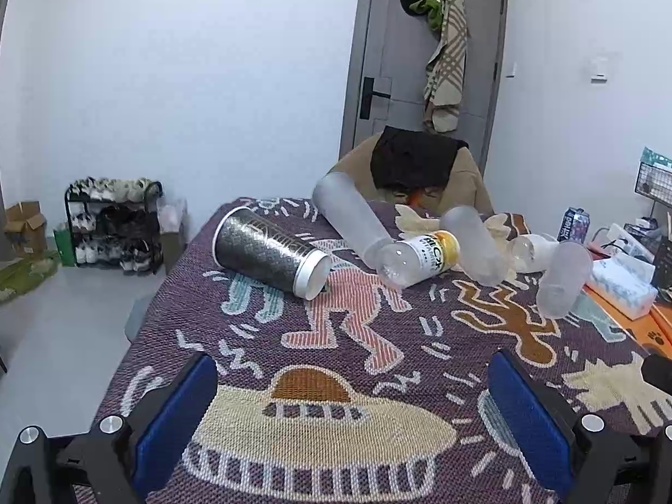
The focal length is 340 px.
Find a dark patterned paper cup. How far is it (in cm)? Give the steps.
Location: (251, 245)
Edge pixels: (260, 281), (281, 228)
Size in pixels = √((281 − 260)² + (281 − 228)²) = 57 px
Actual size ≈ 6.9 cm
Depth = focal length × actual size ÷ size in pixels = 340 × 6.9 ÷ 57 = 41.2 cm
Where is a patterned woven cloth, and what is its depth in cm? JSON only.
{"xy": [351, 473], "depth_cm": 21.1}
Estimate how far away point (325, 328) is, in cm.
36.8
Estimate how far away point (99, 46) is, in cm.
127.7
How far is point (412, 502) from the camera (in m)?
0.191
